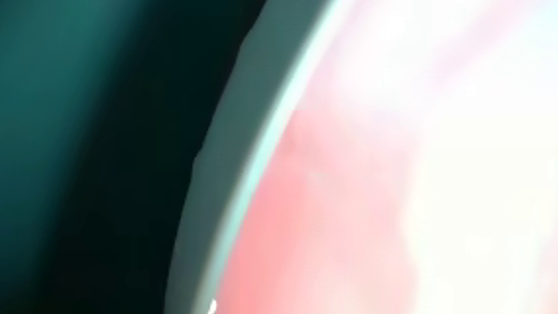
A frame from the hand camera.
How far into the scene is the spot at pixel (445, 104), counting from the camera?
(A) 91mm
(B) 63mm

(A)

How far into the scene is the spot at pixel (397, 104), counting from the camera?
(A) 87mm
(B) 52mm

(A)

How far into the scene is the spot at pixel (515, 305), counting from the camera?
(A) 239mm
(B) 118mm
(C) 481mm
(D) 969mm

(B)

How far into the scene is the spot at pixel (167, 79), counting from the camera?
(A) 30mm
(B) 68mm
(C) 45mm
(D) 104mm

(B)

How far into the scene is the spot at pixel (378, 110), counting from the camera?
(A) 50mm
(B) 85mm

(B)

